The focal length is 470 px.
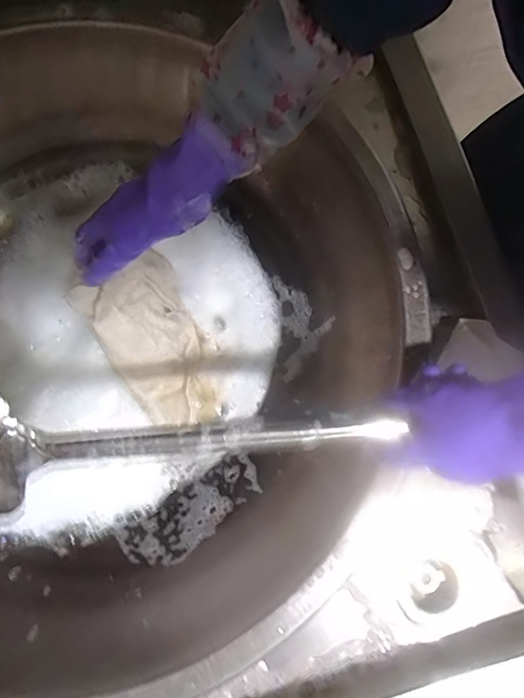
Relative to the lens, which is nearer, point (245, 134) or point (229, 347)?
point (245, 134)

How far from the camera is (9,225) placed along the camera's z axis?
2.318ft

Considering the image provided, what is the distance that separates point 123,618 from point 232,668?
14.6cm

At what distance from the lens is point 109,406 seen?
64.5 centimetres

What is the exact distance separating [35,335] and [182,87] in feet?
1.35

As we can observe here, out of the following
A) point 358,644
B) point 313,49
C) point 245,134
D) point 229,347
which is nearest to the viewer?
point 313,49

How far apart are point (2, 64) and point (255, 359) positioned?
0.50 meters

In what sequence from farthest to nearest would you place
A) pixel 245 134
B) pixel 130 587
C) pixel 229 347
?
pixel 229 347
pixel 130 587
pixel 245 134

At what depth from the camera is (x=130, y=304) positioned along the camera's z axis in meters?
0.59

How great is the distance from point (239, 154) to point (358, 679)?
0.53 metres

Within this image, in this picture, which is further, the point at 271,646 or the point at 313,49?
the point at 271,646

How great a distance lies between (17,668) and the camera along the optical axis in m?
0.48

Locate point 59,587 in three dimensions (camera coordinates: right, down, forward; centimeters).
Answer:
(-24.3, 28.6, 57.0)

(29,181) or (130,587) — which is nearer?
(130,587)

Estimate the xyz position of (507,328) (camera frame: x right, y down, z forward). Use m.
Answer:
(0.251, -0.021, 0.485)

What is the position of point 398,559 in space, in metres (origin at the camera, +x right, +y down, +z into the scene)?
(0.155, 0.238, 0.537)

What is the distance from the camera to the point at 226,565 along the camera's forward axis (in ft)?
1.76

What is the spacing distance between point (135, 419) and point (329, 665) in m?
0.37

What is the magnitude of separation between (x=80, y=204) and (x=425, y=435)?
61.0 centimetres

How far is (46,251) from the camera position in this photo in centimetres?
73.3

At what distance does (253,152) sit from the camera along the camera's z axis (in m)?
0.45

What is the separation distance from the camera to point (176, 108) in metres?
0.67

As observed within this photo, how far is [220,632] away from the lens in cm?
46.4
